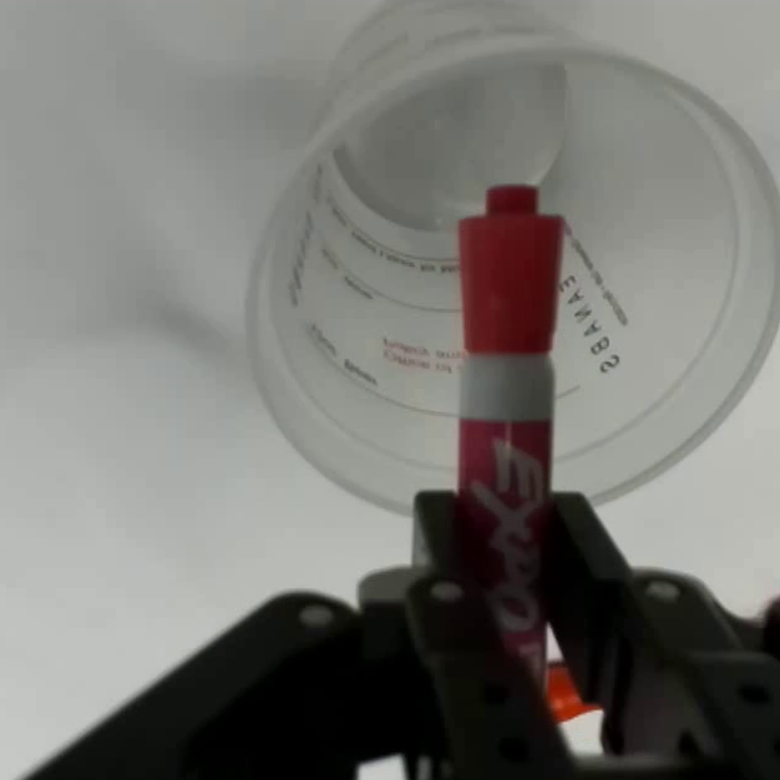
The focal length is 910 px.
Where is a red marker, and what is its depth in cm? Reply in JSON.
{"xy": [510, 241], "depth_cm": 14.9}
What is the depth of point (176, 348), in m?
0.291
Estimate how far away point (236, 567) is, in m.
0.352
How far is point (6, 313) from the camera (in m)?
0.282
